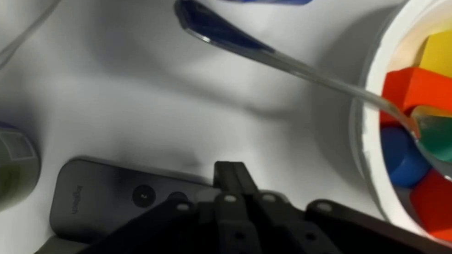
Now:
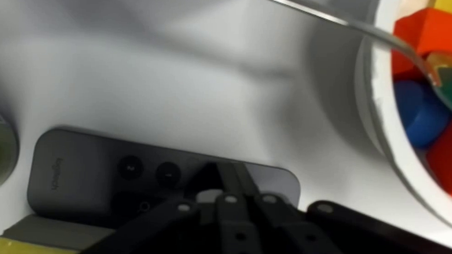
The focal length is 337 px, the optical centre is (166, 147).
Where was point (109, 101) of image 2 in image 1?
[126, 134]
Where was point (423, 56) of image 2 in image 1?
[407, 112]
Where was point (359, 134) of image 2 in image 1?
[352, 170]
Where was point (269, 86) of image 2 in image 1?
[271, 125]
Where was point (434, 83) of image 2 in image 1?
[416, 140]
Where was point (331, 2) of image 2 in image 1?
[329, 51]
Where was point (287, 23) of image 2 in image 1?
hidden
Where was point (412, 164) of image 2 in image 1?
[395, 208]
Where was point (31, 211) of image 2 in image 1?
[52, 233]
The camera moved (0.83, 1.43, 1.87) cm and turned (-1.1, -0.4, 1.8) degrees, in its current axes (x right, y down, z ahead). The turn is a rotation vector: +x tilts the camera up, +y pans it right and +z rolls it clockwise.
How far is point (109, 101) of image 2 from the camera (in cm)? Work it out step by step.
Match in image 1: (126, 134)
Lens distortion: small
With the camera's turn undone = (126, 134) rotated by (1.1, 0.4, -1.8) degrees = (128, 129)
Parallax in y = 129 - 101 = 28 px
Pixels from centre = 129 - 147 = -18 px
Depth = (focal length * move down - pixels from centre * move ahead) / parallax = (337 * 1.43 - (-18) * 1.87) / 28 = (481.91 - (-33.66)) / 28 = 515.57 / 28 = 18.4 cm
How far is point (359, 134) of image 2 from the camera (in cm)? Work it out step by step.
Match in image 1: (352, 170)
Lens distortion: small
With the camera's turn undone = (352, 170) rotated by (1.1, 0.4, -1.8) degrees = (355, 158)
Parallax in y = 158 - 134 = 24 px
Pixels from centre = 158 - 147 = 11 px
Depth = (focal length * move down - pixels from centre * move ahead) / parallax = (337 * 1.43 - 11 * 1.87) / 24 = (481.91 - 20.57) / 24 = 461.34 / 24 = 19.2 cm
